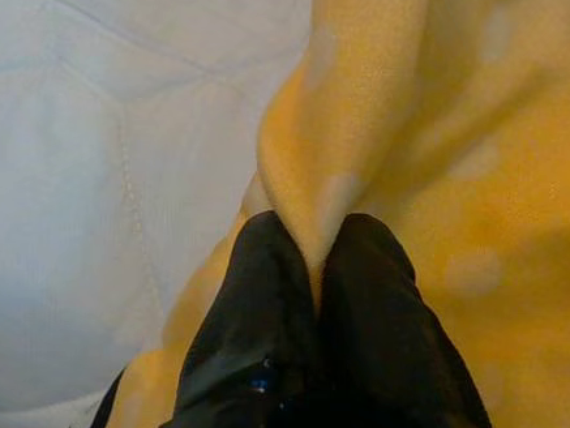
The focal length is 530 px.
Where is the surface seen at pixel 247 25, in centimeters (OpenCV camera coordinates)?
(-1.5, -7.1, 19.6)

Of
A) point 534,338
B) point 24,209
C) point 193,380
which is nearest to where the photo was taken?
point 193,380

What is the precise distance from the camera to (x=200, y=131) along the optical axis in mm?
175

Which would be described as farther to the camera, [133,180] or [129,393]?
[133,180]

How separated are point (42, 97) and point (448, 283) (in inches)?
5.93

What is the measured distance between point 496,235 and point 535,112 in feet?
0.086

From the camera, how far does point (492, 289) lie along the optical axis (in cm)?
10.0

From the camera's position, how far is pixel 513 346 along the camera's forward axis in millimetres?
99

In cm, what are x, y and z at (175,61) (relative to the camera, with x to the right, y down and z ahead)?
(-4.0, -5.5, 18.8)

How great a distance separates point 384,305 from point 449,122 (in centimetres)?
4.9

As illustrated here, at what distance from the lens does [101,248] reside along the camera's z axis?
0.160 metres

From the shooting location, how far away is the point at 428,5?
0.078 m

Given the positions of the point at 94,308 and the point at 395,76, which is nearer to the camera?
the point at 395,76

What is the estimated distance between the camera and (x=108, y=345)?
153 millimetres

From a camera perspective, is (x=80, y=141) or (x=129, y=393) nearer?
(x=129, y=393)

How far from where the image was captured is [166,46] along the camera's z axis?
19.2 centimetres

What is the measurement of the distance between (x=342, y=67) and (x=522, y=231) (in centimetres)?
5.1

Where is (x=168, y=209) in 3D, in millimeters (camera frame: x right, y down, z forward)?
(-37, -1, 164)

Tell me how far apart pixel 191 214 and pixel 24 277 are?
2.15 inches

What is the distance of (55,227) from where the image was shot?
163 mm

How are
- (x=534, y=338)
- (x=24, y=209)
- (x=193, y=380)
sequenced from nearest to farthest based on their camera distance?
(x=193, y=380) < (x=534, y=338) < (x=24, y=209)

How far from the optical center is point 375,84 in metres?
0.075

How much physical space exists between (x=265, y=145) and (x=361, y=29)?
2.2cm
